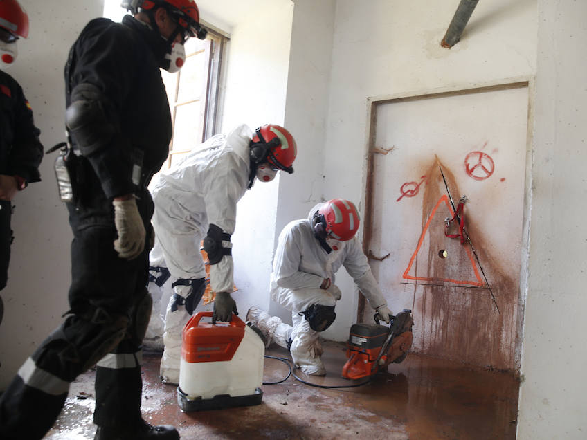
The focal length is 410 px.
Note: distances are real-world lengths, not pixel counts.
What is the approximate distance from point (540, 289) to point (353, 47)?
3479 mm

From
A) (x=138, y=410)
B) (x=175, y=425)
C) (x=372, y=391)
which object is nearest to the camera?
(x=138, y=410)

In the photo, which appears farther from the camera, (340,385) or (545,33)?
(340,385)

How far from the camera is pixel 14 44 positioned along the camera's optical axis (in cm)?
188

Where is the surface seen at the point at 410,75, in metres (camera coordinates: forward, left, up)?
(4.02, -1.14, 1.42)

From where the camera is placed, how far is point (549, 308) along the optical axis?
1.68m

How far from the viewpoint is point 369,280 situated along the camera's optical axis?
11.6ft

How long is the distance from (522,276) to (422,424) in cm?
174

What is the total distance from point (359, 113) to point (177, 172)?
2.34 metres

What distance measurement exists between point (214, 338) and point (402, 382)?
5.14 feet

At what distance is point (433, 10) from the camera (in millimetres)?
3957

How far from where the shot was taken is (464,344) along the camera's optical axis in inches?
142

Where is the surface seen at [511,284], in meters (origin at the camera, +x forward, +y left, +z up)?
(3.47, -1.83, -0.54)

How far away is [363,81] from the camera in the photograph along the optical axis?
430 centimetres

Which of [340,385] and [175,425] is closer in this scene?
[175,425]

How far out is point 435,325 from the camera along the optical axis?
3764 mm

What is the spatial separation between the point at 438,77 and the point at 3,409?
3.96 metres

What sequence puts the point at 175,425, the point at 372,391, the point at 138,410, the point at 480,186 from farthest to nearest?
1. the point at 480,186
2. the point at 372,391
3. the point at 175,425
4. the point at 138,410

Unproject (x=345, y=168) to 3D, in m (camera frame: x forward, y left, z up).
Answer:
(4.34, -0.54, 0.55)

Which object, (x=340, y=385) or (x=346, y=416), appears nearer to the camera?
(x=346, y=416)

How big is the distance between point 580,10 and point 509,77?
1.94m

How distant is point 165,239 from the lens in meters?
2.66

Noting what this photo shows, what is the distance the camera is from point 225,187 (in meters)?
2.31
